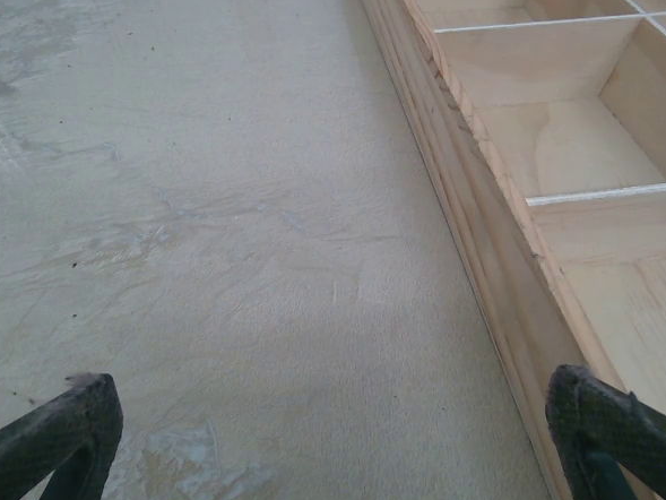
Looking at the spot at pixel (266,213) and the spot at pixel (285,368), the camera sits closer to the spot at pixel (285,368).
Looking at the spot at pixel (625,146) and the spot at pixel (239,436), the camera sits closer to the spot at pixel (239,436).
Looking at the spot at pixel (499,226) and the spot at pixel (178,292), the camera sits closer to the spot at pixel (499,226).
